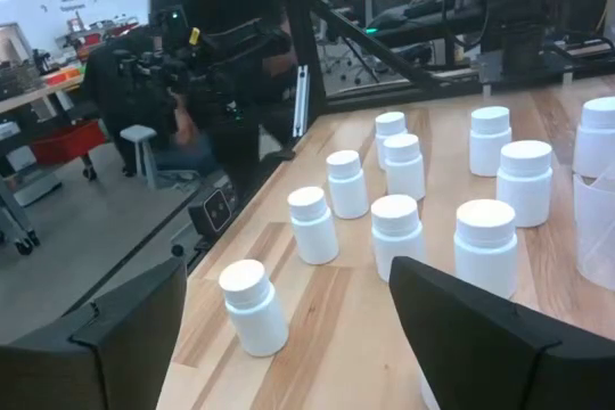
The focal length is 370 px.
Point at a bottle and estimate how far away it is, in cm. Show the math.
Location: (524, 171)
Edge pixels: (524, 140), (524, 227)
Apparent size = 227 - 140 = 87 px
Real size ≈ 7.7 cm
Depth = focal length * real size / apparent size = 370 * 7.7 / 87 = 32.7 cm
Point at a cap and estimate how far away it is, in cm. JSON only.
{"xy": [489, 119], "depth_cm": 38.7}
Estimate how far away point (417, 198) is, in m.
0.42
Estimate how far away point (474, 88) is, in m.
0.65
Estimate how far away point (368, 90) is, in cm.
77.3
